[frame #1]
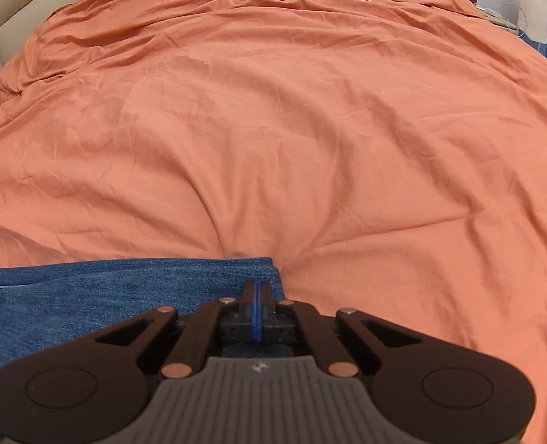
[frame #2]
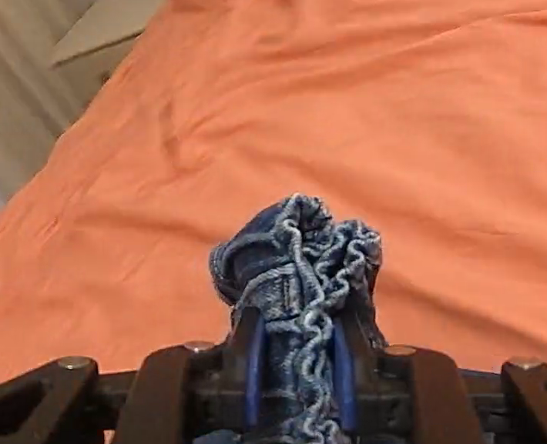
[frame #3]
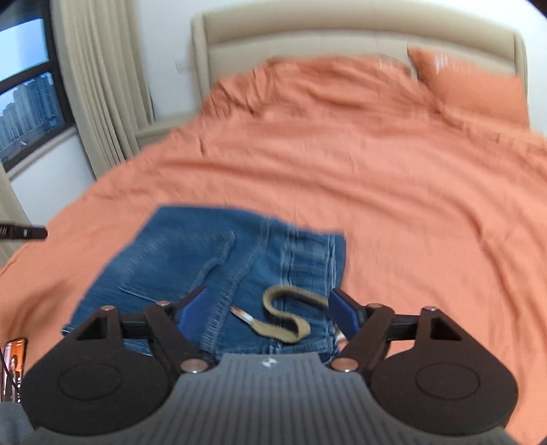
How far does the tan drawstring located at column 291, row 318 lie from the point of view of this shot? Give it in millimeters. 212
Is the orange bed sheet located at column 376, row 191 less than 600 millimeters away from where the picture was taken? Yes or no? Yes.
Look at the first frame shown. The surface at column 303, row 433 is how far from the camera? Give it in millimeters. 38
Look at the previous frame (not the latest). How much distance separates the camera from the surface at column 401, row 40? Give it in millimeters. 626
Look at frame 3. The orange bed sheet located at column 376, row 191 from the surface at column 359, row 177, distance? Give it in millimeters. 54
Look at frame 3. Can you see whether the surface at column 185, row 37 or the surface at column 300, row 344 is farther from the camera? surface at column 185, row 37
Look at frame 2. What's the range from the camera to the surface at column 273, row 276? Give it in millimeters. 130
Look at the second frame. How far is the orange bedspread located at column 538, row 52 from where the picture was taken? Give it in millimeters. 515
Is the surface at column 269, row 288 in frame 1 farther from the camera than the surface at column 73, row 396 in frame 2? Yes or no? Yes.
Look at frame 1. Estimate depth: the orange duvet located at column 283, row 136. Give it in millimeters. 198
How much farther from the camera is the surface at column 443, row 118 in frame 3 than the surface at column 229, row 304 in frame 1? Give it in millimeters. 582
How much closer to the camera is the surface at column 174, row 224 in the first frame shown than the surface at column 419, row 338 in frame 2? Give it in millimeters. 221
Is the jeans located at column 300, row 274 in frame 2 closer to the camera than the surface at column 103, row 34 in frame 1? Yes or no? Yes.
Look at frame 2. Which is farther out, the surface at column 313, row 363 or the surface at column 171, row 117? surface at column 171, row 117
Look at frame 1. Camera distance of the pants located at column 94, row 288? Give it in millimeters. 131
